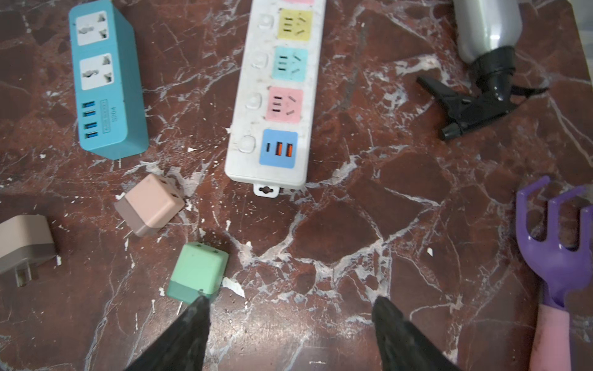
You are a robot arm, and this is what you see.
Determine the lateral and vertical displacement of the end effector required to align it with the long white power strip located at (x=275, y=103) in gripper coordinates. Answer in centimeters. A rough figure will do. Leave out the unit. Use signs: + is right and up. -1, 6
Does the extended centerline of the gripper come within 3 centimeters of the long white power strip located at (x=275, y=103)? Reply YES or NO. NO.
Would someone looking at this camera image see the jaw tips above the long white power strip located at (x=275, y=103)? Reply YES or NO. NO.
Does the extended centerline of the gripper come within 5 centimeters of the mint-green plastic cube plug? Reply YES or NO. NO.
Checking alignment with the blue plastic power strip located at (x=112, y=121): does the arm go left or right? left
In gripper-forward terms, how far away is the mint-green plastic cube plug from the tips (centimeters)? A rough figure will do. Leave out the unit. 8
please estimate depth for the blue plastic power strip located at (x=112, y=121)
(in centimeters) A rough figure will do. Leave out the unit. 21
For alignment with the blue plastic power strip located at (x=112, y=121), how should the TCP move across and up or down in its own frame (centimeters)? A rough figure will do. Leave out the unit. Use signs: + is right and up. -17, 5
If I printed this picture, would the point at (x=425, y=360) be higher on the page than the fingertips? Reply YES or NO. NO.
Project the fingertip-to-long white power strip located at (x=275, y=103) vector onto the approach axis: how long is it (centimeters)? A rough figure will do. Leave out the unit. 16
